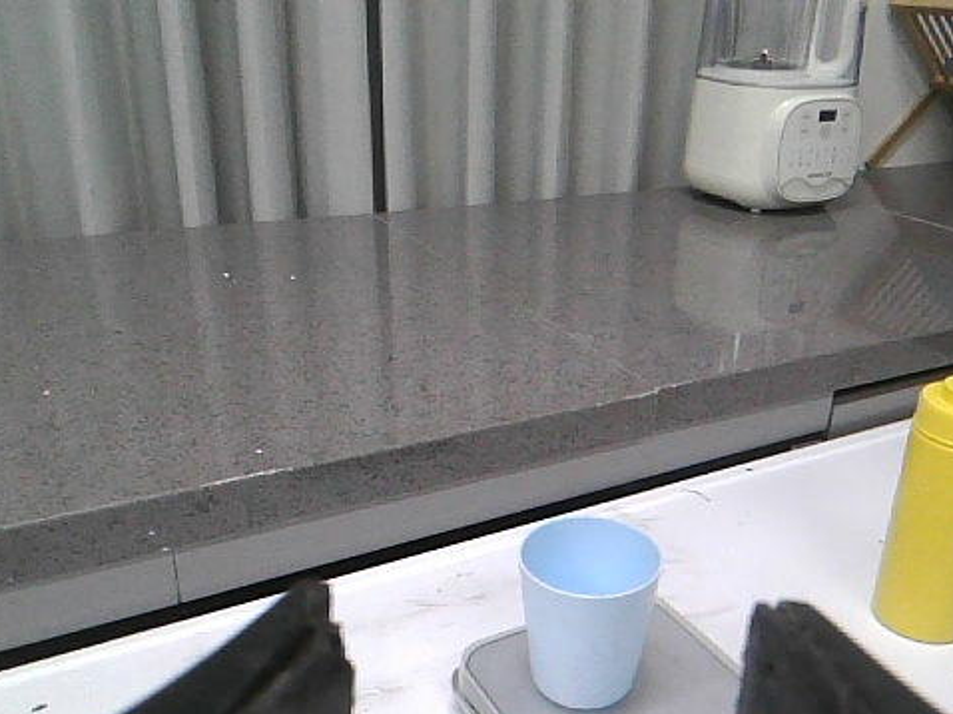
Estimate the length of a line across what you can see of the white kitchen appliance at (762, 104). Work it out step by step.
Physical size ≈ 22.2 cm
Edges: (692, 103), (857, 106)
Size in the image = √((857 − 692)² + (106 − 103)²) = 165 px
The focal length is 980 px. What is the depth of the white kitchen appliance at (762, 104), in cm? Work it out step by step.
Depth = focal length × physical size / size in the image = 980 × 22.2 / 165 = 131.9 cm
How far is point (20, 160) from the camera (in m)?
1.06
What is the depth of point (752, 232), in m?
1.27
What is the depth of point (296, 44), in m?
1.16
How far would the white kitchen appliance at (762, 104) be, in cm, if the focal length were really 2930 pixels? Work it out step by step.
Depth = focal length × physical size / size in the image = 2930 × 22.2 / 165 = 394.2 cm
